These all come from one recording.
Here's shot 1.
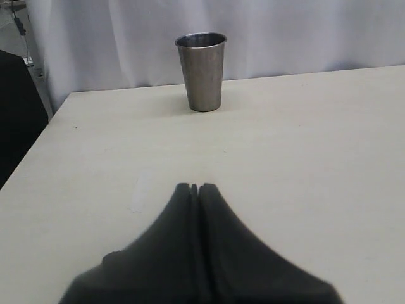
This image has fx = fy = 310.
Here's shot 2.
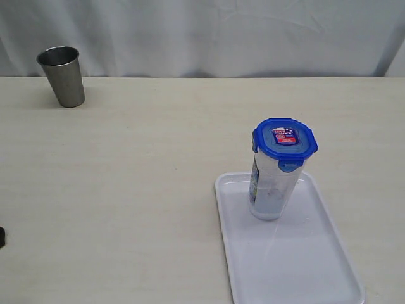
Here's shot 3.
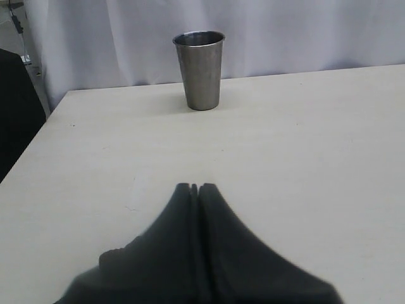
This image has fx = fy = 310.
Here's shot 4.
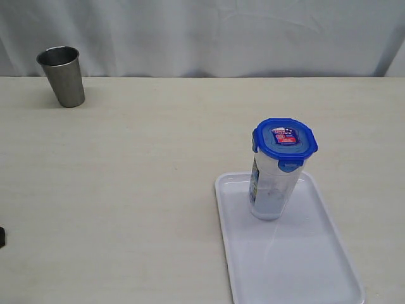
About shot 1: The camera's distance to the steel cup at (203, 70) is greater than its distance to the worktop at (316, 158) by 95 mm.
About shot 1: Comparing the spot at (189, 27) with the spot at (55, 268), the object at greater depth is the spot at (189, 27).
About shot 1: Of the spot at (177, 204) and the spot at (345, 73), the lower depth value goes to the spot at (177, 204).
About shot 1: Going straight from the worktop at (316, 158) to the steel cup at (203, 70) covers 231 mm.
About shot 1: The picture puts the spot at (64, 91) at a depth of 698 mm.
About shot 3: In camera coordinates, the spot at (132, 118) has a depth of 572 mm.
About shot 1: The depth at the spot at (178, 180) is 417 mm.
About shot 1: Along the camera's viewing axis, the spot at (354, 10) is 629 mm out.
